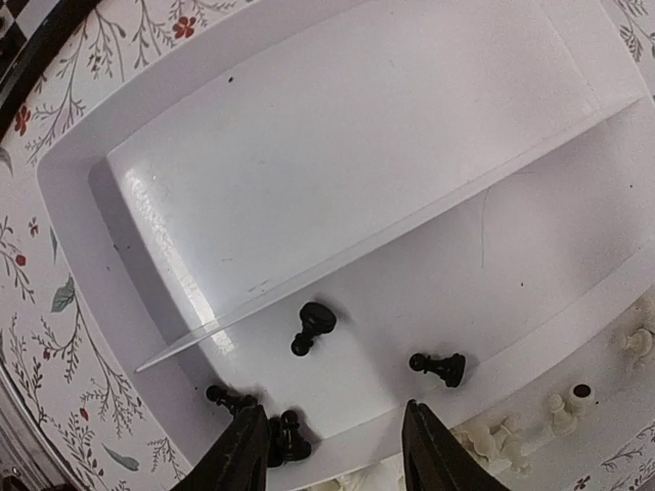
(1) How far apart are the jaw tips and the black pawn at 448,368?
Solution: 7.0cm.
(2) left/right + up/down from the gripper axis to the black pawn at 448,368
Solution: Right: 5.1cm and down: 2.3cm.
